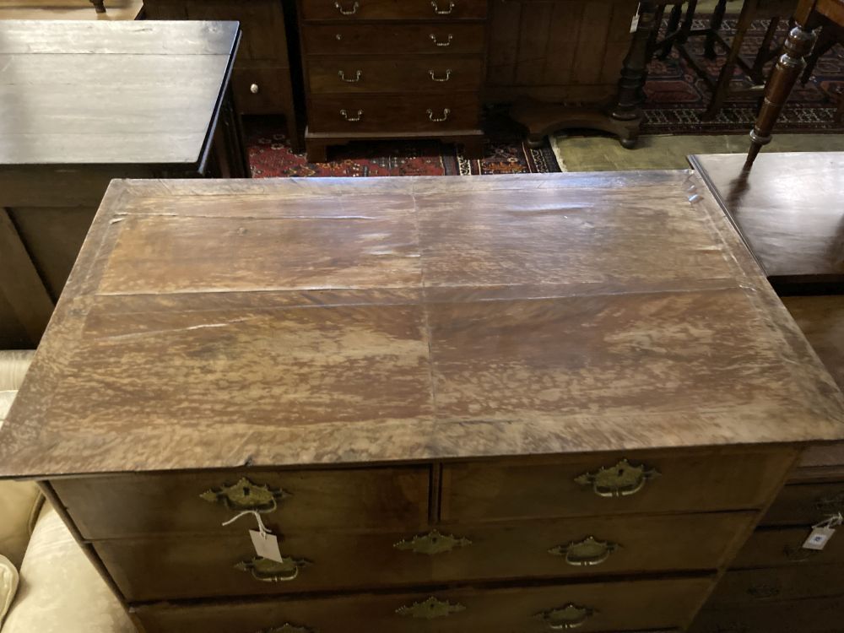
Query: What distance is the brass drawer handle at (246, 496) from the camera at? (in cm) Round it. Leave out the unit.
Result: 127
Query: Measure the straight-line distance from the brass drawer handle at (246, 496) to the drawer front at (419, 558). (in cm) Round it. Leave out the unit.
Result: 28
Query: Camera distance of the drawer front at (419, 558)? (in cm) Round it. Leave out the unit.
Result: 140
